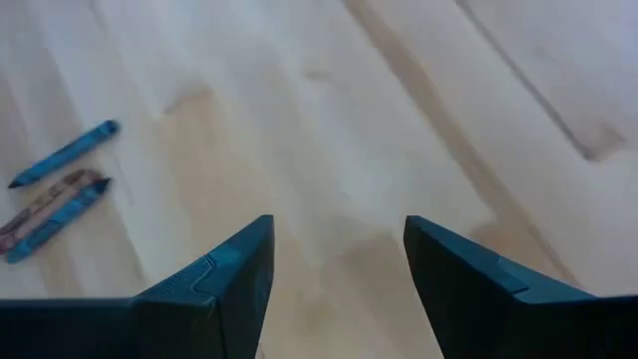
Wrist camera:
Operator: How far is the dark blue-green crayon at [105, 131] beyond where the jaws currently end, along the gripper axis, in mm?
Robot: 108
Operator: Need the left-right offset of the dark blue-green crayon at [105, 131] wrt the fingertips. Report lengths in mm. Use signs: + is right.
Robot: -147
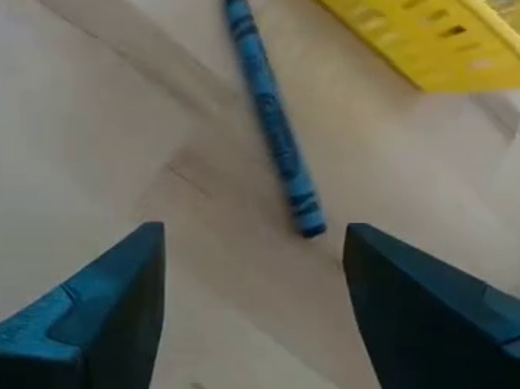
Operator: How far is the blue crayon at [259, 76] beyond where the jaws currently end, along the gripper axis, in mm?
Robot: 72
